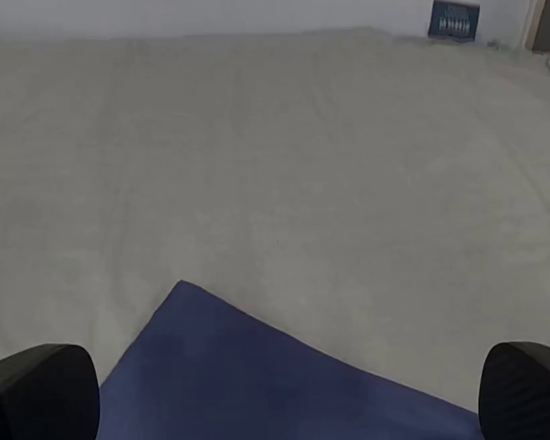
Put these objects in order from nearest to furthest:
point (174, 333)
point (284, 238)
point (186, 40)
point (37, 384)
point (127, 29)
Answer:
point (37, 384)
point (174, 333)
point (284, 238)
point (186, 40)
point (127, 29)

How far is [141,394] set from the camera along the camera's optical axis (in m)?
0.242

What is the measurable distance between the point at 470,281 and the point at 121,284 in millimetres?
313

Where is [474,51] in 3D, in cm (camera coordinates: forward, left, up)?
(84.9, -53.6, 43.9)

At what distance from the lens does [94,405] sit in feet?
0.291

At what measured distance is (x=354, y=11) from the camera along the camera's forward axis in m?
0.925

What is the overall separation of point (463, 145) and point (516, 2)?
0.880 metres

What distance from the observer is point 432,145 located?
19.23 inches

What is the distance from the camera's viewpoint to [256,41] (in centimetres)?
79.3

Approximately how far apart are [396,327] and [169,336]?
0.179 m

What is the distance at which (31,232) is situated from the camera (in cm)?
33.6

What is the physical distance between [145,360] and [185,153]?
264mm

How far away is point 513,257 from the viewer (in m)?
0.344

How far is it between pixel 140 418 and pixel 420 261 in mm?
272

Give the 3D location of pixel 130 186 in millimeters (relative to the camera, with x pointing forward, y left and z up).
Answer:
(398, 159, 34)

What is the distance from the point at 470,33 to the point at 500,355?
4.022ft

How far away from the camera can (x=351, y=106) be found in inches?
22.11

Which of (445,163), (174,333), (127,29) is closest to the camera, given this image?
(174,333)

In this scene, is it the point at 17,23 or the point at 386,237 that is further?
the point at 17,23

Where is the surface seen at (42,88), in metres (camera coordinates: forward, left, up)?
(0.580, 0.430, 0.225)

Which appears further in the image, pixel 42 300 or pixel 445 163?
pixel 445 163

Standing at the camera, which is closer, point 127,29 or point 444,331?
point 444,331

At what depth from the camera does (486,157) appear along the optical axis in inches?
18.53
